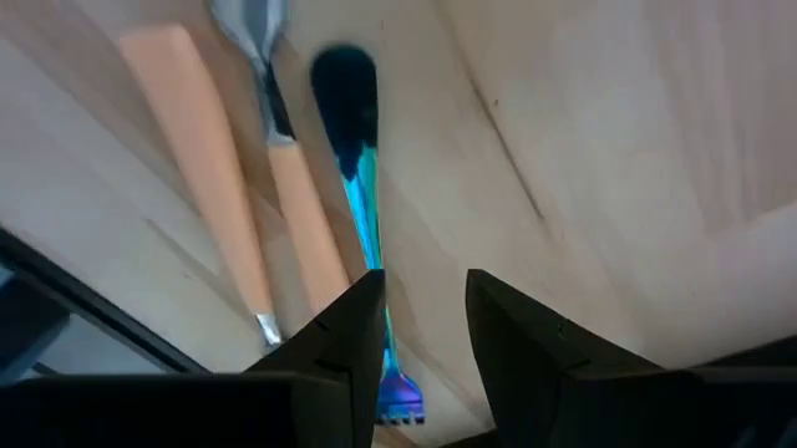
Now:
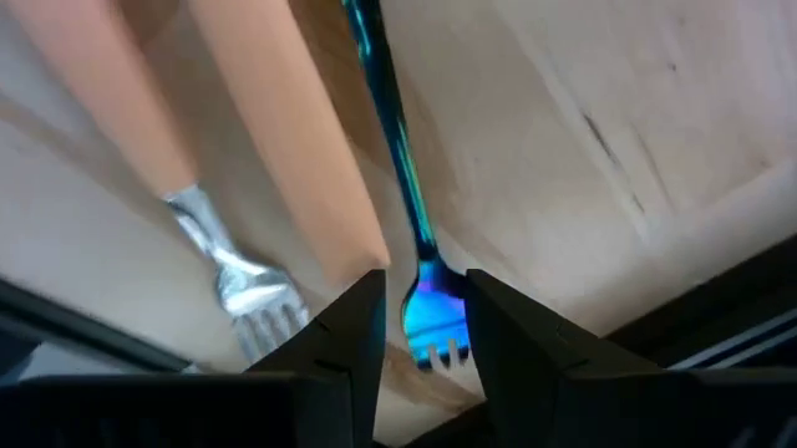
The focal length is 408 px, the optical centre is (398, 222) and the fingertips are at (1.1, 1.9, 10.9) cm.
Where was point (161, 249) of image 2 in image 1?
[245, 334]
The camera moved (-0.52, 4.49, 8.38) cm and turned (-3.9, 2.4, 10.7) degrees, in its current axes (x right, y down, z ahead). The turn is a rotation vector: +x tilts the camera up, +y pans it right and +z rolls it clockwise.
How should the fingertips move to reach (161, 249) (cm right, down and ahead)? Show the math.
Match in image 1: (245, 334)
Lens distortion: small
Corrected for the turn = (245, 334) rotated by (3.9, -2.4, -10.7) degrees = (249, 334)
Disparity in x = 249 − 161 = 88 px
Pixels from centre = 249 − 398 = -149 px
Depth = (focal length × move right − pixels from centre × move ahead) / disparity = (408 × (-0.52) − (-149) × 8.38) / 88 = (-212.16 − (-1248.62)) / 88 = 1036.46 / 88 = 11.8 cm
Right of the camera = (x − centre x) × depth / focal length = (161 − 398) × 11.8 / 408 = -6.9 cm
Down from the camera = (y − centre y) × depth / focal length = (249 − 222) × 11.8 / 408 = 0.8 cm
Offset = (right, down, depth) − fingertips = (-6.9, 0.8, 11.8) − (1.1, 1.9, 10.9) = (-8.0, -1.1, 0.9) cm
If I closed now, would that point be between the fingertips? no
